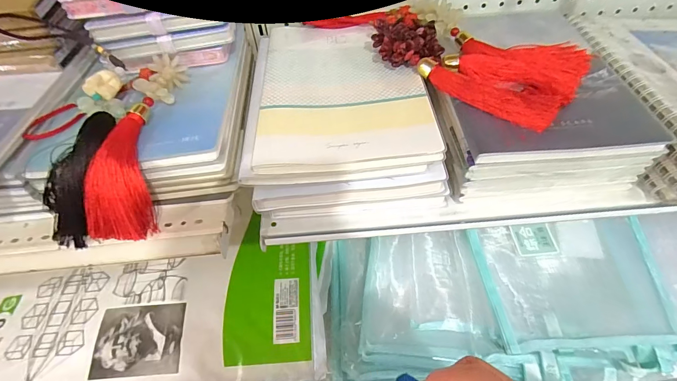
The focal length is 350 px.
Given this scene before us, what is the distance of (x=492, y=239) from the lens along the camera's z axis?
0.509 metres

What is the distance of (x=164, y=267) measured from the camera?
1.658ft

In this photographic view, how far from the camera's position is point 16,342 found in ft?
1.500

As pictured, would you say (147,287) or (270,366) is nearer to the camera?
(270,366)

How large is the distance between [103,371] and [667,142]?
64.9 centimetres

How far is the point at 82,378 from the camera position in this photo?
42.4 cm

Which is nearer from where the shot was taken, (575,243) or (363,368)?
(363,368)

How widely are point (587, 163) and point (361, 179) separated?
0.220 meters

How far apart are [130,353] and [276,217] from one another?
0.887 feet

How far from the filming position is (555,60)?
1.266 feet

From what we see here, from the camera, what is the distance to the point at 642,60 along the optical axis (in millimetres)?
405

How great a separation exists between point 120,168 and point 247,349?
0.897 ft

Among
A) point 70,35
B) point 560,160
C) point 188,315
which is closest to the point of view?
point 560,160

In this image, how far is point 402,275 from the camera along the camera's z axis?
0.519m

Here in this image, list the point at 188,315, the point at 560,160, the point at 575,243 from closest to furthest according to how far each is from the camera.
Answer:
1. the point at 560,160
2. the point at 188,315
3. the point at 575,243

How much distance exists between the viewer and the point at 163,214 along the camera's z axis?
0.351 meters

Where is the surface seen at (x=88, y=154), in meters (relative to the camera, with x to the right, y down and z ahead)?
(-0.222, -0.032, 0.312)

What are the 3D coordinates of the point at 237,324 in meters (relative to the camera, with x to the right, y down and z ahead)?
(-0.133, 0.176, 0.461)

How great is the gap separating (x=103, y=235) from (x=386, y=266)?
36.2cm

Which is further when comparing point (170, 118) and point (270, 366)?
point (270, 366)

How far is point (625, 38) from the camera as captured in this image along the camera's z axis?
0.443 metres

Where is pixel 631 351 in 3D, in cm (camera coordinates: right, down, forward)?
(36.0, 19.8, 43.3)

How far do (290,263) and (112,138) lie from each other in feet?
0.905
